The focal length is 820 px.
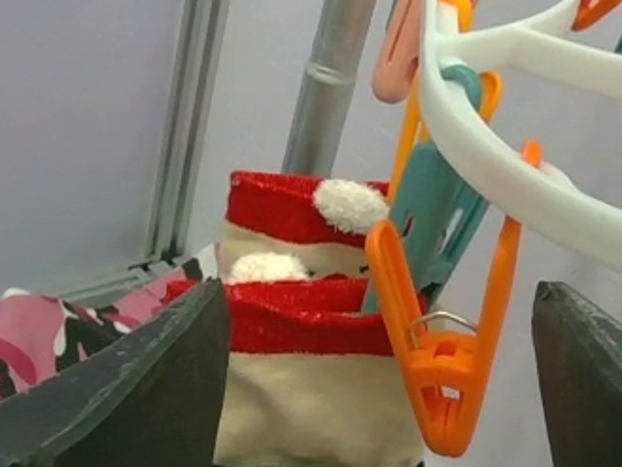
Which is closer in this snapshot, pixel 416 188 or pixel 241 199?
pixel 416 188

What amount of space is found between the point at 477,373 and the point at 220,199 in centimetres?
69.0

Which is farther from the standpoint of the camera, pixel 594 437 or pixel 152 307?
pixel 152 307

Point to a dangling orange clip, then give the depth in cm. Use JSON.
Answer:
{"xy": [447, 363], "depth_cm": 18.1}

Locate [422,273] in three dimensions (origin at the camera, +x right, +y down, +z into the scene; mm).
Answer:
(29, 10, 204)

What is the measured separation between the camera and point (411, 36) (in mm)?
294

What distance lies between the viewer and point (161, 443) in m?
0.11

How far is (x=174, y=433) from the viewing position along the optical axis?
0.11 meters

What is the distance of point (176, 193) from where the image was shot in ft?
2.88

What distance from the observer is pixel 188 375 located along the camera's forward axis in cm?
12.0

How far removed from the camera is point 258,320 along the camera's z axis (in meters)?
0.21

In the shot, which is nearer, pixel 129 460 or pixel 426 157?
pixel 129 460

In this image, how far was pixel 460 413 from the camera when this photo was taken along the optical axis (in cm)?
18.6

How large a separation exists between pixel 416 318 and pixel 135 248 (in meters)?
0.75

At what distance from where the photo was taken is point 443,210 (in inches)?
7.72

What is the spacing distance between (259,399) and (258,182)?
0.07m

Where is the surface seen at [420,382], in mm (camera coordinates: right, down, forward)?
(25, 34, 185)

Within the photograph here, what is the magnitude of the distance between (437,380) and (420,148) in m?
0.06
